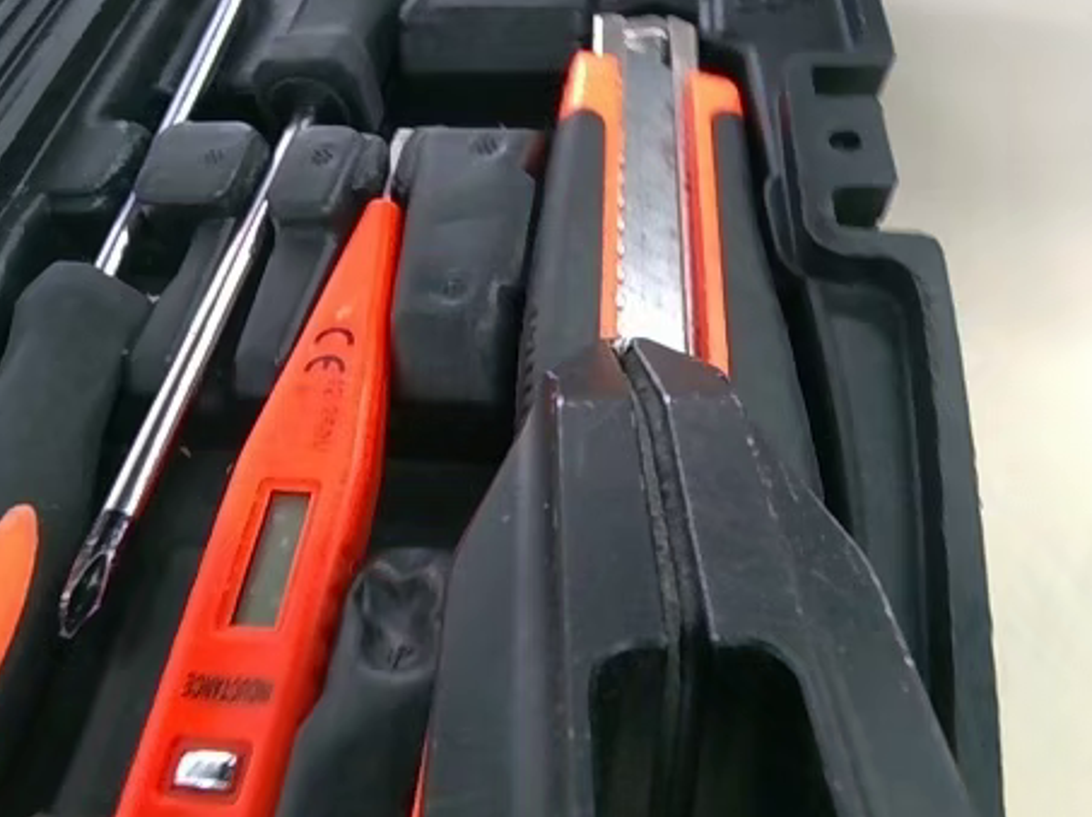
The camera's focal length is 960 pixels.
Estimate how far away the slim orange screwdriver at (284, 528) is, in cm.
11.8
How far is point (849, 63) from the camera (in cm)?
14.8
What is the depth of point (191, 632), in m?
0.105
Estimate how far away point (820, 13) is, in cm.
16.5
